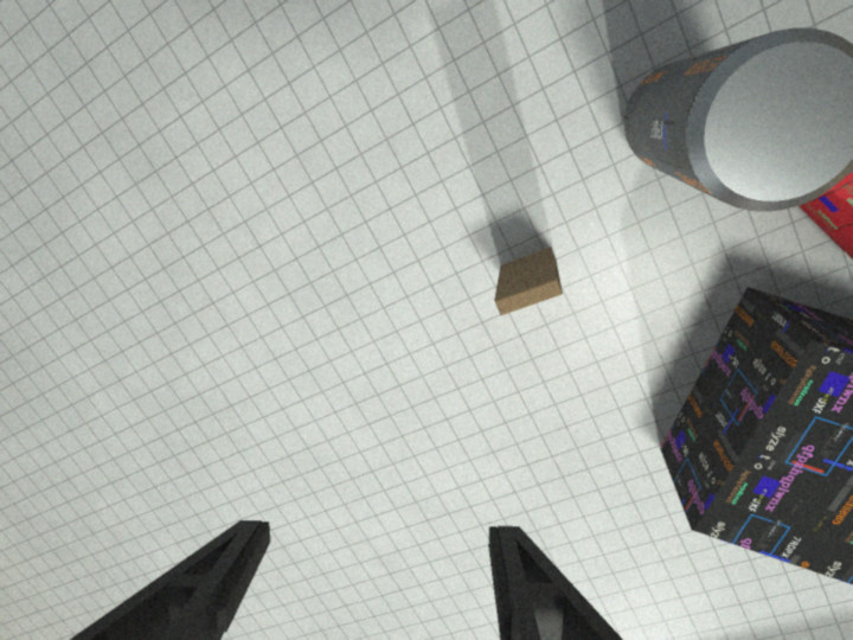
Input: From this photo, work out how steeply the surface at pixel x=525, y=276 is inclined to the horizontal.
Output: 90°
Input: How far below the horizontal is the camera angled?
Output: 67°
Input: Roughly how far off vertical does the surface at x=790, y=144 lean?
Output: 90°
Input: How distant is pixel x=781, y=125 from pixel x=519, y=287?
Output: 13.1 cm
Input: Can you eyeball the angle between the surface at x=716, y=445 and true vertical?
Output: 0°
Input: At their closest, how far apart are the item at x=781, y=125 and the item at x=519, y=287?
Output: 6.5 cm
